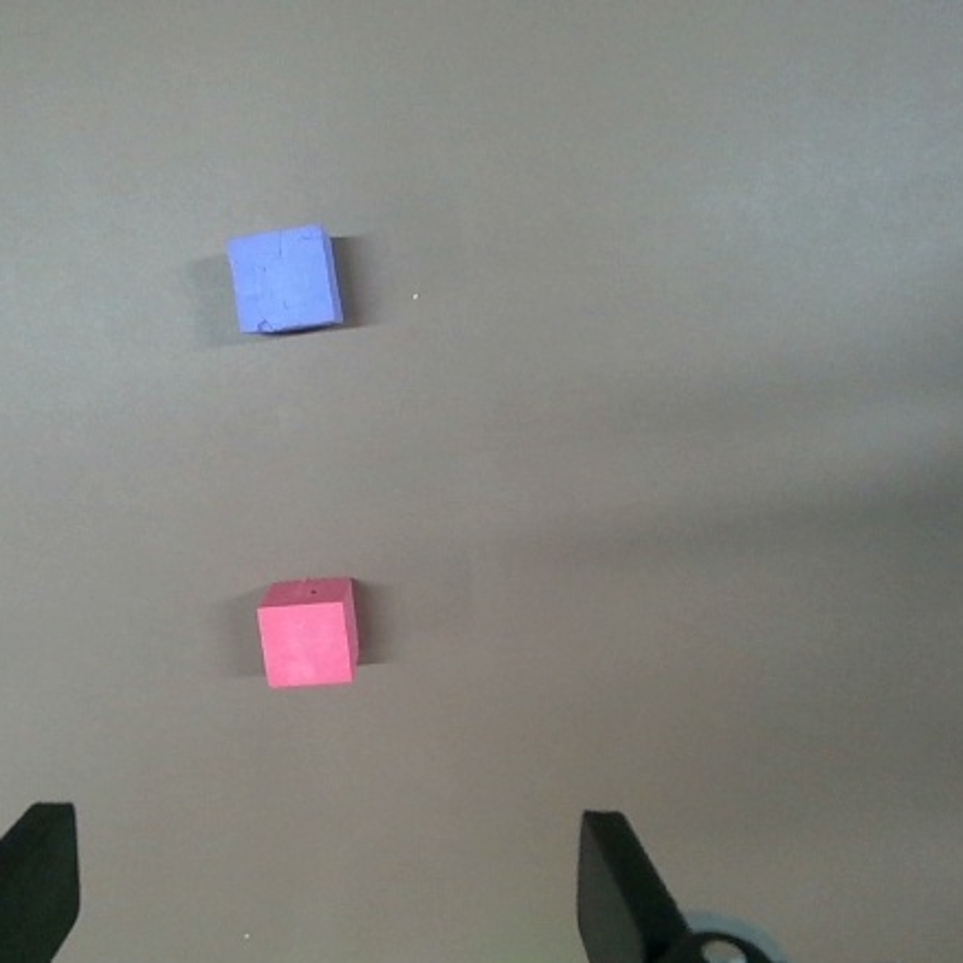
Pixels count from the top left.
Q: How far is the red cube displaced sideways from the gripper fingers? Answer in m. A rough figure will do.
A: left: 0.04
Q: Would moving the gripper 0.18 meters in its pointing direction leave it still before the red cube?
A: yes
